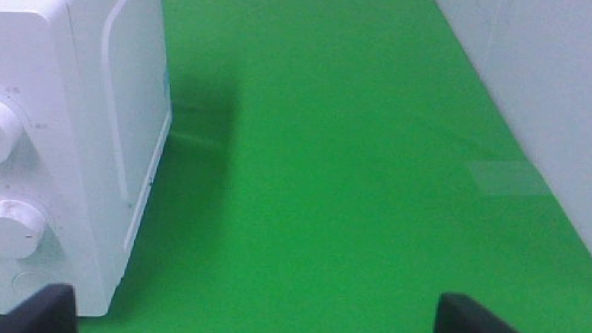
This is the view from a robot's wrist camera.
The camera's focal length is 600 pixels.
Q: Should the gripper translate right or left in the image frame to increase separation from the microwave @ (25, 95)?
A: right
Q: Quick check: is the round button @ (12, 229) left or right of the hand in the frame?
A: left
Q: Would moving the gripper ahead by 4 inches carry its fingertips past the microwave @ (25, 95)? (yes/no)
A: No.
